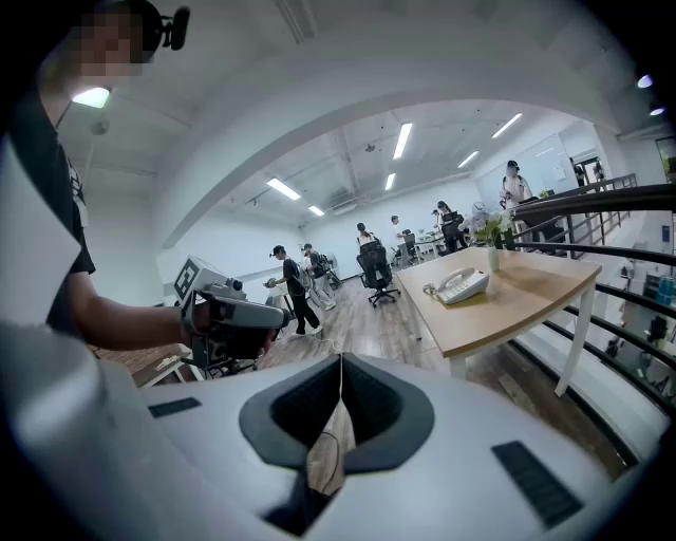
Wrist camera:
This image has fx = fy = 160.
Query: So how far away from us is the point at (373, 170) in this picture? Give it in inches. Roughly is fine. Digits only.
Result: 173
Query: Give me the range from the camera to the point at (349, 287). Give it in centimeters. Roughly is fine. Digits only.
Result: 521
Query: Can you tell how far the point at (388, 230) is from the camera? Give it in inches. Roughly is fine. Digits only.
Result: 207
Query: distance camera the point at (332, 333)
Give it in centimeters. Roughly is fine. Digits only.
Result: 250
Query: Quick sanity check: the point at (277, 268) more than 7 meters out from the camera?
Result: no
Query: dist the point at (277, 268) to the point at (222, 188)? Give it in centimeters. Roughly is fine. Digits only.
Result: 307
